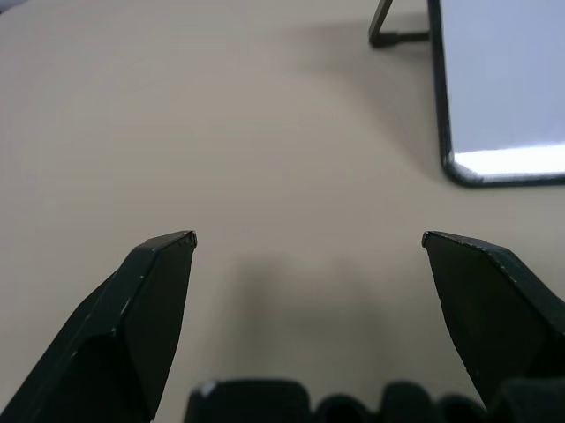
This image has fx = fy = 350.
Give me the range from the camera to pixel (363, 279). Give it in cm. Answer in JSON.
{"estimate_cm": 12.2}

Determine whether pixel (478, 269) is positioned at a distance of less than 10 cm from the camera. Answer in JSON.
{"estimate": true}

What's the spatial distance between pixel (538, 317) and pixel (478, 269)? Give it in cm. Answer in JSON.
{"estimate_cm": 1.7}

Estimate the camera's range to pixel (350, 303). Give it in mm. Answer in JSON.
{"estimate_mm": 118}

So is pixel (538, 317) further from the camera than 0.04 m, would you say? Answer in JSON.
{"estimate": true}

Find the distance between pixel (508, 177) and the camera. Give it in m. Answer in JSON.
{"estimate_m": 0.154}

